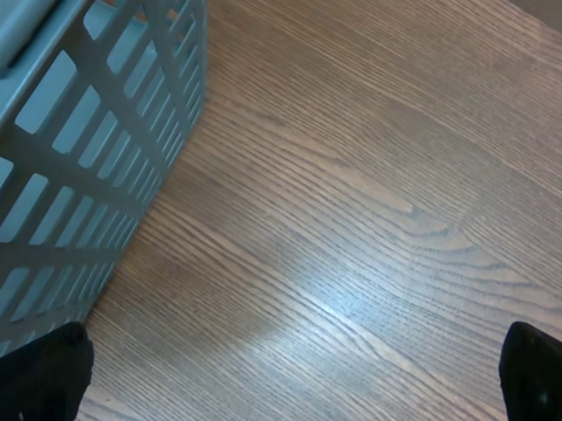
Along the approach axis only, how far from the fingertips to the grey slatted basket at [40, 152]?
~41 millimetres
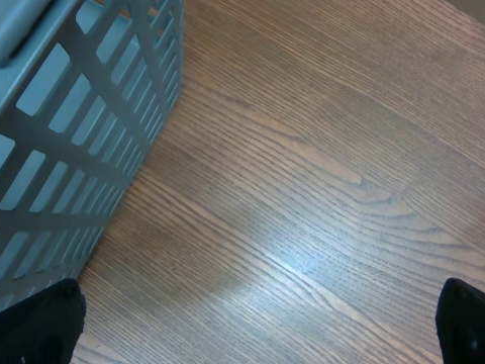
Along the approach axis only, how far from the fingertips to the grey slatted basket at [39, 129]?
~41 millimetres
